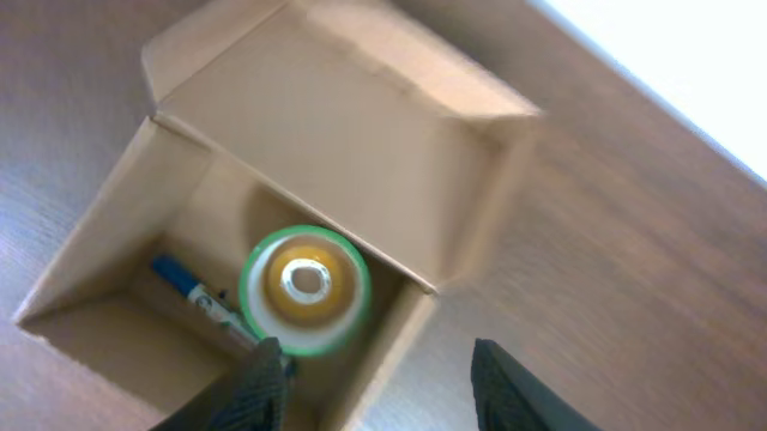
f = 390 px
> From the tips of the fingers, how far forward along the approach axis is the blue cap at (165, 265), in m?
About 0.187 m.
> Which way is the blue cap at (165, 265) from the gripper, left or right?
Left.
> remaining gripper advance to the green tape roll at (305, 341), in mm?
About 151 mm.
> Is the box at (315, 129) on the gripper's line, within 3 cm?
No.
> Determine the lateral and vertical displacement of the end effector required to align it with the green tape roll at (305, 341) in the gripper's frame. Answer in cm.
Left: 5.7 cm, down: 13.5 cm.
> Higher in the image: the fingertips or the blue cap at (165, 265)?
The blue cap at (165, 265).
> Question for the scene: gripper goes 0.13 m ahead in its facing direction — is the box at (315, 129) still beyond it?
Yes.
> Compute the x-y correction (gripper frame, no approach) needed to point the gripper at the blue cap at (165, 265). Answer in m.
Left: 0.170 m, down: 0.092 m.
